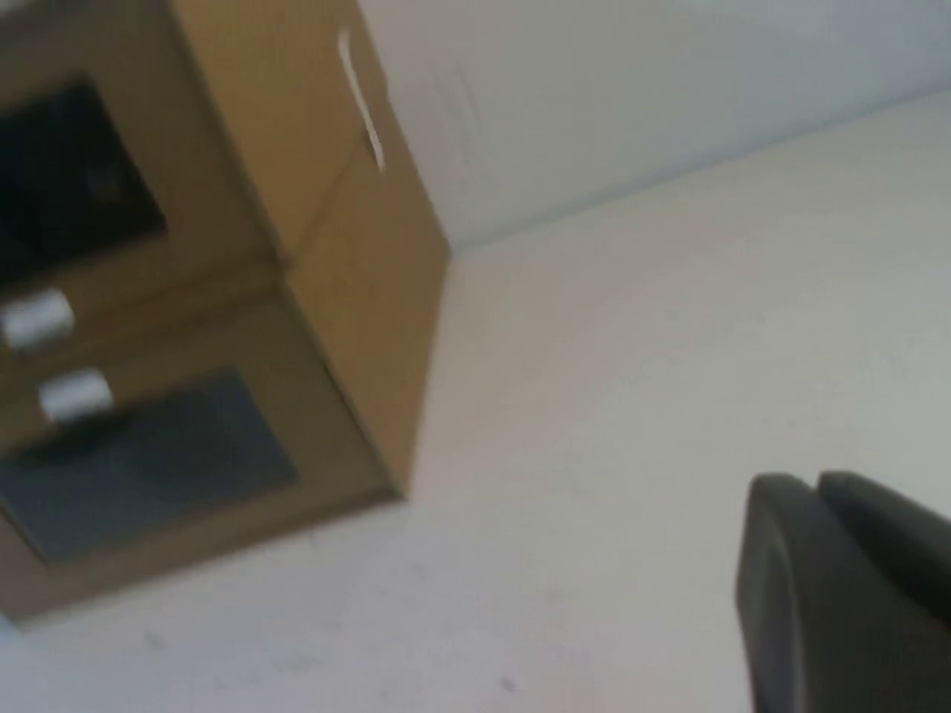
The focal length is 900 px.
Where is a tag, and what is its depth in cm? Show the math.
Pixel: (78, 394)
Endpoints: (40, 406), (109, 386)
Size in pixels = √((109 − 40)² + (406 − 386)²) = 72 px
True size ≈ 3.9 cm
Distance = focal length × true size / size in pixels = 900 × 3.9 / 72 = 48.8 cm
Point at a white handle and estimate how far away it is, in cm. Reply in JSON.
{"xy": [345, 33], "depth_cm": 62.3}
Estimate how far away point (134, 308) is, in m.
0.428
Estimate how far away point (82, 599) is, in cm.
52.8
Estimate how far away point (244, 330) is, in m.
0.429
